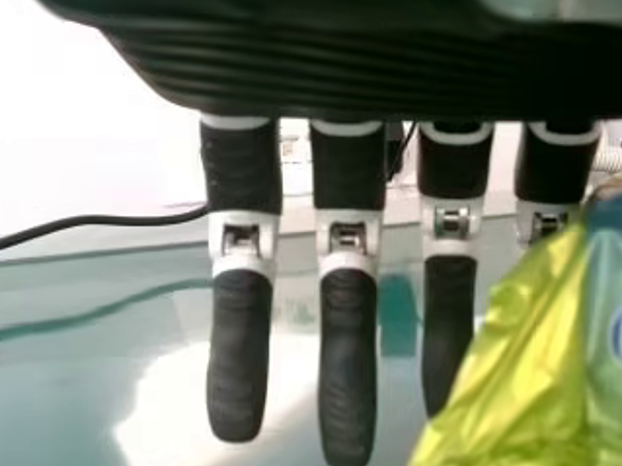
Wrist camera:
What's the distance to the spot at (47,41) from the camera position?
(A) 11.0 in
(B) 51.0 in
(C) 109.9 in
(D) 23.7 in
D
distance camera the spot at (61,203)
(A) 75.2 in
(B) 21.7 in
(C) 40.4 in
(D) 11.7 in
B
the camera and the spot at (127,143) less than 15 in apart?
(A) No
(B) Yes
A
